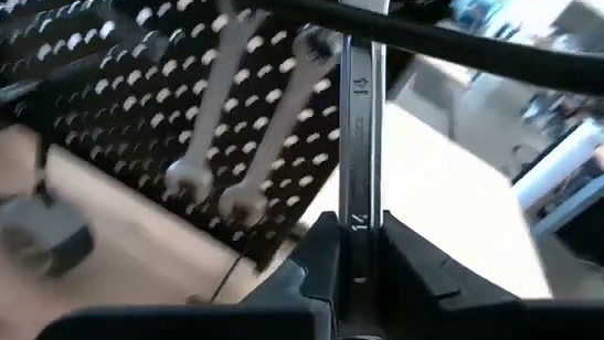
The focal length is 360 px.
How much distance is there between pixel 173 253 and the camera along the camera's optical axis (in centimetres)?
34.4

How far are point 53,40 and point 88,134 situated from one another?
0.08 metres

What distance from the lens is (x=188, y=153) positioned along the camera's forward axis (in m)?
0.30

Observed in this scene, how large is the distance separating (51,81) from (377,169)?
325 mm

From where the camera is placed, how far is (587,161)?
236.4cm

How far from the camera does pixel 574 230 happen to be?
8.121 feet

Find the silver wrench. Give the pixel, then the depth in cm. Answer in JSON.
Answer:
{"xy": [359, 133], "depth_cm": 8.9}

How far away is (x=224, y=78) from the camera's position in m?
0.25

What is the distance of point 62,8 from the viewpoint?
0.27m

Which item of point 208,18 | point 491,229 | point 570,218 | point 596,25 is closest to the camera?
point 208,18

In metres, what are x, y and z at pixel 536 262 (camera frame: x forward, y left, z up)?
(0.758, -0.519, -0.205)

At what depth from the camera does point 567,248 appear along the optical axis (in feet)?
8.53

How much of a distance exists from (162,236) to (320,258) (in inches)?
12.32

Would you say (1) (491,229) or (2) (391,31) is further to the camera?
(1) (491,229)

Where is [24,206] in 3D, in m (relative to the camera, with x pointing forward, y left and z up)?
(0.232, 0.172, -0.023)

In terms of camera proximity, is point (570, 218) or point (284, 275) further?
point (570, 218)

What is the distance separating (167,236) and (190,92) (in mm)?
156

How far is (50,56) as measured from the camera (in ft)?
0.96
